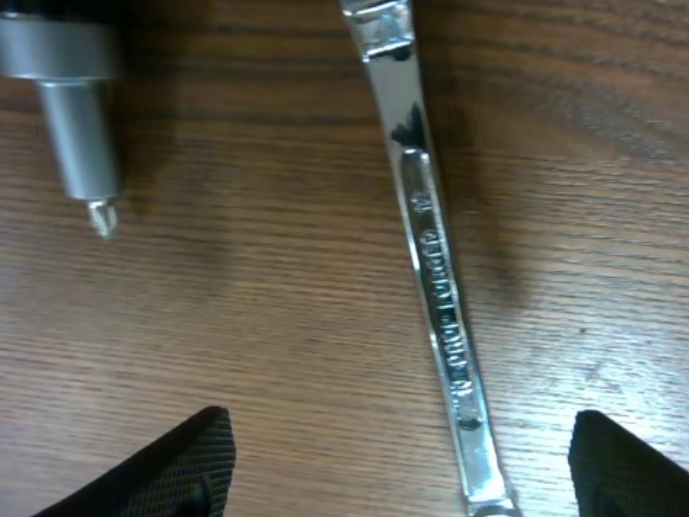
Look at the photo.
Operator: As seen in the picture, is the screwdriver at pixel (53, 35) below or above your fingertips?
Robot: above
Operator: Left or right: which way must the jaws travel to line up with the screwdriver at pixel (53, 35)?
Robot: left
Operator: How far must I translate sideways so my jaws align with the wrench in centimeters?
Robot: right by 0.5 centimetres
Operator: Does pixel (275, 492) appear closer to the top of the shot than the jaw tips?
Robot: no
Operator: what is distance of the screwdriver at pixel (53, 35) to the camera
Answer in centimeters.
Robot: about 8.8 centimetres
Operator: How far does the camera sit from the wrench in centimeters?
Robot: about 10.7 centimetres
